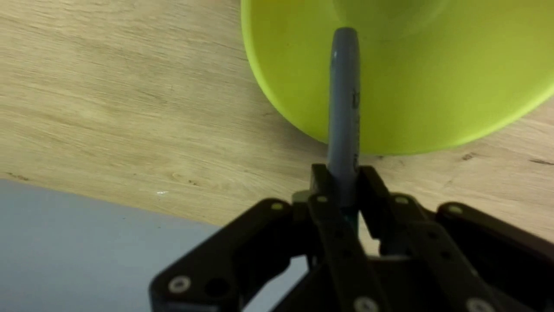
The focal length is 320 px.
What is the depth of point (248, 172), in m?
0.365
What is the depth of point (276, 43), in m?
0.198
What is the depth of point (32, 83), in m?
0.306
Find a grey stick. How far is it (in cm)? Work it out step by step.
Pixel: (345, 95)
Opposite edges: (329, 117), (359, 118)
Span in the image = sqrt((359 - 329)^2 + (118 - 117)^2) = 30 px
True span: about 1.4 cm
Distance = focal length * true span / span in the image = 320 * 1.4 / 30 = 14.9 cm
